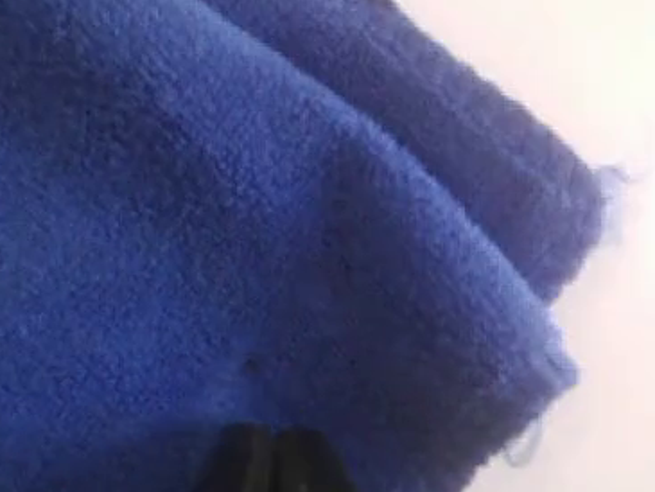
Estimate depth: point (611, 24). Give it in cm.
14.7 cm

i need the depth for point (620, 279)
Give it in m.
0.145 m

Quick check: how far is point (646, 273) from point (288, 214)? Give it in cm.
6.3 cm

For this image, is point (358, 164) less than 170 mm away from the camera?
Yes

